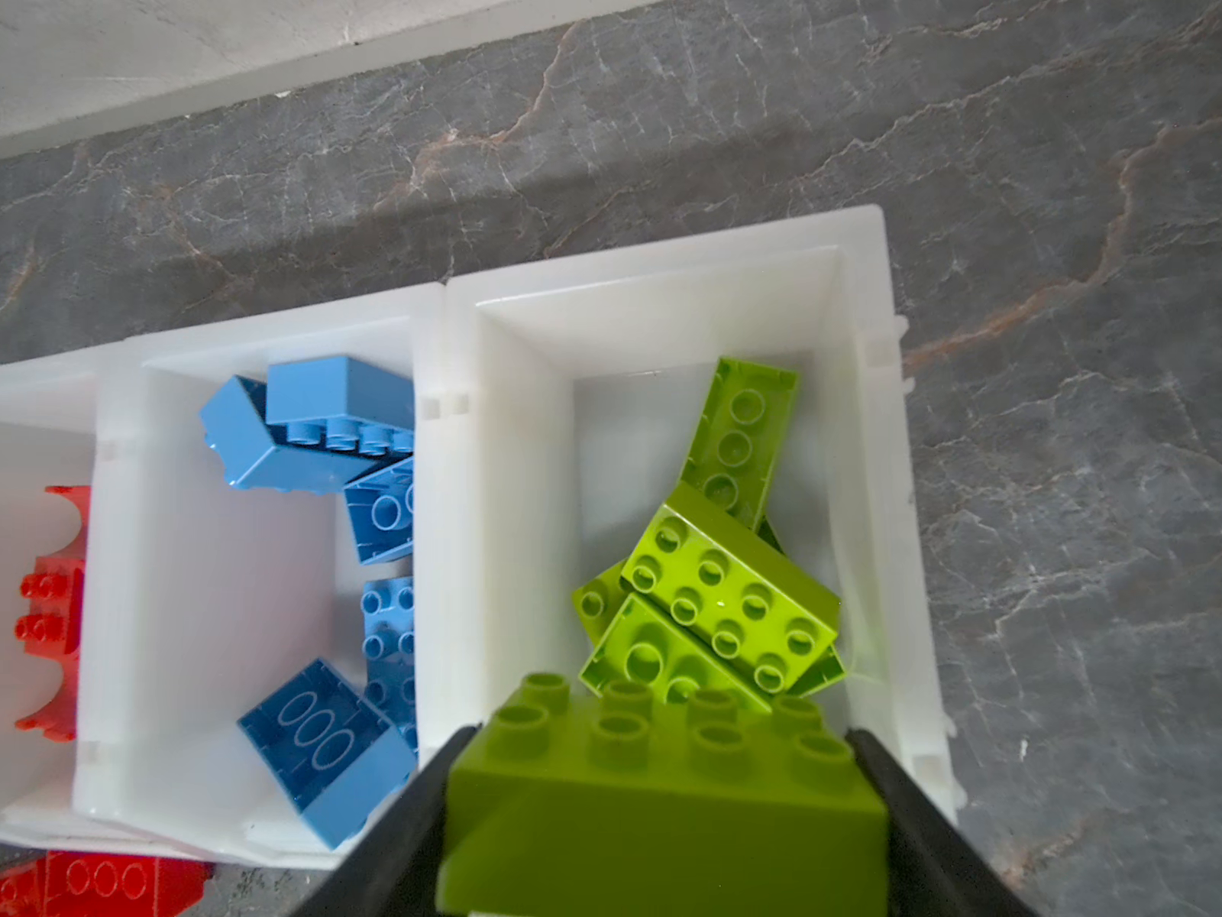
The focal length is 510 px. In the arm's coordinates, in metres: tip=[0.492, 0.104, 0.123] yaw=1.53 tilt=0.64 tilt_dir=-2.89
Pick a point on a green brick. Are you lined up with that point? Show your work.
Green brick: at (652, 797)
Where the gripper would land if lowered vertically: (704, 663)
Offset right in the picture ~ 0.005 m (measured in the arm's xy plane; from this camera angle, the point appears left of the landing spot)
Offset up in the picture ~ 0.004 m
Picture right, in the arm's axes = (cos(yaw), sin(yaw)) = (cos(1.53), sin(1.53)) = (0.041, 0.999)
Picture up, in the arm's axes = (-sin(yaw), cos(yaw)) = (-0.999, 0.041)
Move = offset right * picture right + offset up * picture up = 0.005 * (0.041, 0.999) + 0.004 * (-0.999, 0.041) = (-0.004, 0.005) m
Goal = tip + move = (0.492, 0.104) + (-0.004, 0.005) = (0.488, 0.109) m
Length of the move = sqrt((-0.004)**2 + 0.005**2) = 0.006 m
Lined up (within 0.02 m)? 0.006 < 0.02, so yes
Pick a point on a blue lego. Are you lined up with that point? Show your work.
Blue lego: at (250, 444)
Where the gripper would land if lowered vertically: (704, 663)
Offset right in the picture ~ -0.150 m
Offset up in the picture ~ 0.066 m
Picture right, in the arm's axes = (cos(yaw), sin(yaw)) = (cos(1.53), sin(1.53)) = (0.041, 0.999)
Picture up, in the arm's axes = (-sin(yaw), cos(yaw)) = (-0.999, 0.041)
Move = offset right * picture right + offset up * picture up = -0.150 * (0.041, 0.999) + 0.066 * (-0.999, 0.041) = (-0.072, -0.147) m
Goal = tip + move = (0.492, 0.104) + (-0.072, -0.147) = (0.420, -0.043) m
Length of the move = sqrt((-0.072)**2 + (-0.147)**2) = 0.164 m
Lined up (within 0.02 m)? 0.164 >= 0.02, so no
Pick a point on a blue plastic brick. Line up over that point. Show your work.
Blue plastic brick: at (336, 753)
Where the gripper would land if lowered vertically: (704, 663)
Offset right in the picture ~ -0.123 m
Offset up in the picture ~ -0.030 m
Picture right, in the arm's axes = (cos(yaw), sin(yaw)) = (cos(1.53), sin(1.53)) = (0.041, 0.999)
Picture up, in the arm's axes = (-sin(yaw), cos(yaw)) = (-0.999, 0.041)
Move = offset right * picture right + offset up * picture up = -0.123 * (0.041, 0.999) + (-0.030) * (-0.999, 0.041) = (0.025, -0.124) m
Goal = tip + move = (0.492, 0.104) + (0.025, -0.124) = (0.517, -0.020) m
Length of the move = sqrt(0.025**2 + (-0.124)**2) = 0.126 m
Lined up to begin with (within 0.02 m)? 0.126 >= 0.02, so no
